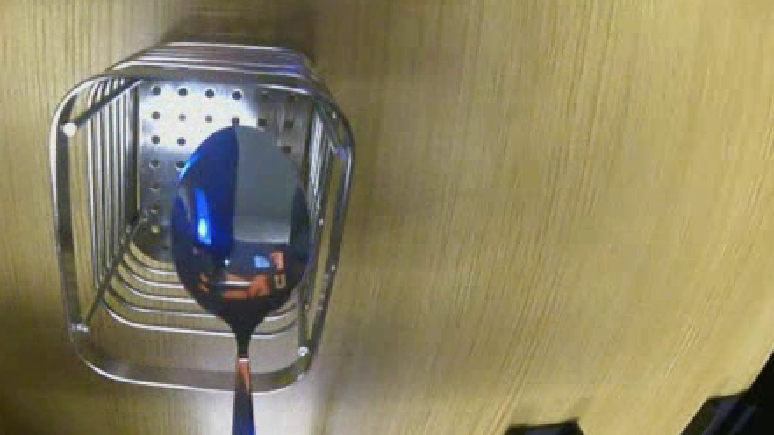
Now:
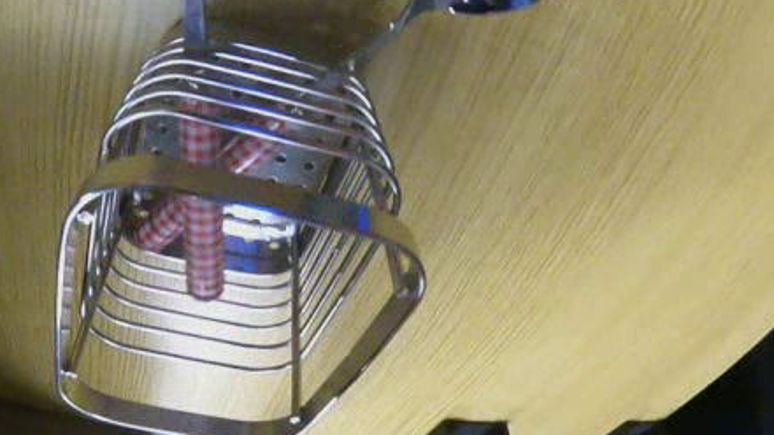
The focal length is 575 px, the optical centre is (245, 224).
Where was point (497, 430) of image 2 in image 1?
[568, 432]
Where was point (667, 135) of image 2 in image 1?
[613, 67]
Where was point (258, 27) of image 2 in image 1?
[216, 34]
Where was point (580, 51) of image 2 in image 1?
[496, 7]
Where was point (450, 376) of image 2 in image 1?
[496, 379]
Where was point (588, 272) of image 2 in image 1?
[598, 226]
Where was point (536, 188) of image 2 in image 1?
[509, 144]
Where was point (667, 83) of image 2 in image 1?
[590, 17]
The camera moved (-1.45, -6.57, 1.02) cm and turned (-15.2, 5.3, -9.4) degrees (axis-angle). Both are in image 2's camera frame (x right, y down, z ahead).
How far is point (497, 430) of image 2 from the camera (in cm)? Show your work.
In image 1: (568, 432)
Lens distortion: too large to triangulate
Estimated depth ≈ 34.6 cm
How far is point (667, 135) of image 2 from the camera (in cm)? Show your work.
In image 1: (613, 67)
Lens distortion: too large to triangulate
Estimated depth ≈ 18.9 cm
